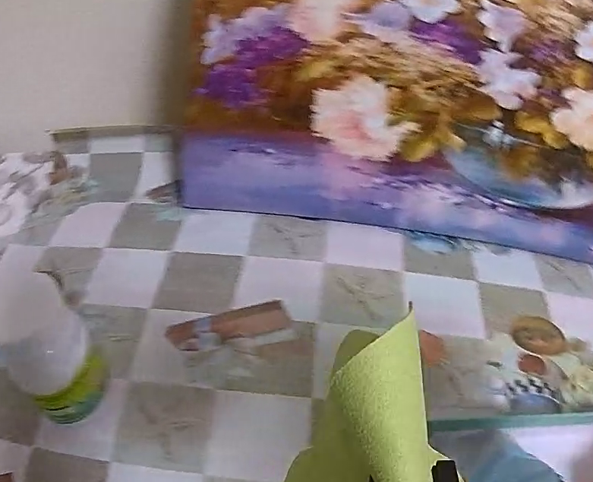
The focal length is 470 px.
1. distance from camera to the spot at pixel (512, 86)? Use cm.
It's about 35.2 cm away.
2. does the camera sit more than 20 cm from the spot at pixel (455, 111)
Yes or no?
yes
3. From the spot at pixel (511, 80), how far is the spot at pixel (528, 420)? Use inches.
They're about 10.8 in apart.
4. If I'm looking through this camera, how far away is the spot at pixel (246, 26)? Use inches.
I'd estimate 14.1 in.
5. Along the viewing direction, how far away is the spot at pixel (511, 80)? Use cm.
Roughly 35.0 cm.
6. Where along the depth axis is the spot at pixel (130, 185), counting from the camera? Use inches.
The camera is 18.4 in from the spot at pixel (130, 185).
